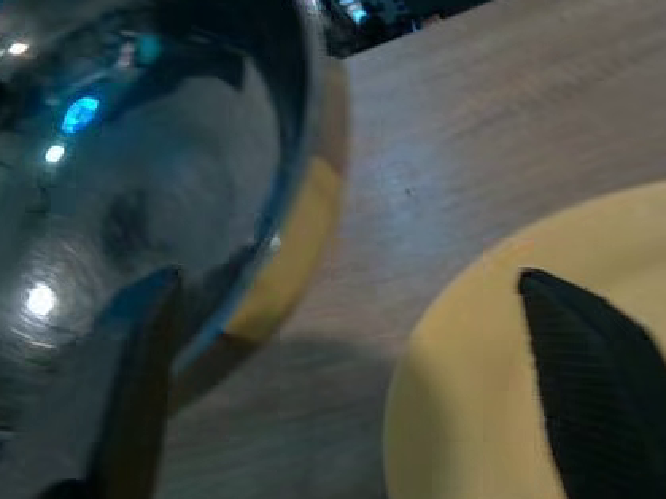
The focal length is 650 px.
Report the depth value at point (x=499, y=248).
26.1 cm
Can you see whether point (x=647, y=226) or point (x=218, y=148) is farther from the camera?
point (x=647, y=226)
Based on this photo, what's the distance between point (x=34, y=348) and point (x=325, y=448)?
11.1 cm
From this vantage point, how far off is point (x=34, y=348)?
20.9 cm
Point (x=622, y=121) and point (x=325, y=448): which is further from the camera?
point (x=622, y=121)
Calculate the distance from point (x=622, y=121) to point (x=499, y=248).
15.0 cm
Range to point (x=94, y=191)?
22.6 cm
